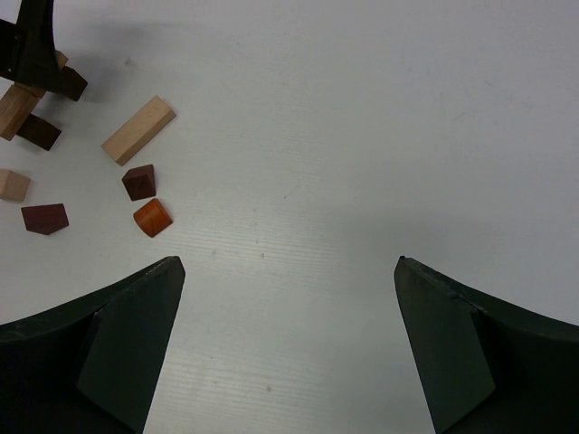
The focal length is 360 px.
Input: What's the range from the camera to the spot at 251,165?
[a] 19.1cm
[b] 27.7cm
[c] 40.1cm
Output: [c]
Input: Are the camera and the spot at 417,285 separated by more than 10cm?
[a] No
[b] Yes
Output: [b]
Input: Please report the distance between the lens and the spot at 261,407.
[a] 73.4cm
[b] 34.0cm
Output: [b]
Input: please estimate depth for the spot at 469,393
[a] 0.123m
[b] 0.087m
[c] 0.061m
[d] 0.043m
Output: [b]
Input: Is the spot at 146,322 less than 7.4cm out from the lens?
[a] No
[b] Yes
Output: [a]
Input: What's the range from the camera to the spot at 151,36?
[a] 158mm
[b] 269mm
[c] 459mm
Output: [c]
